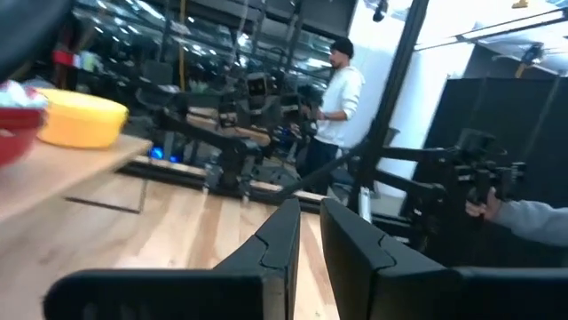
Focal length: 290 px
[request] So how far away from us is point (552, 46) in this picture?
[reply] approx. 3.19 m
[request] Which is the far one, point (125, 47) or point (54, 184)?
[reply] point (125, 47)
[request] How far into the scene is point (329, 14), counting from the camera?
[reply] approx. 3.80 m
[request] What's the range from the camera to point (496, 16)?
[reply] approx. 3.06 m
[request] Am I right that point (514, 69) is closer to the camera than point (404, 231), or not? Yes or no?
[reply] no
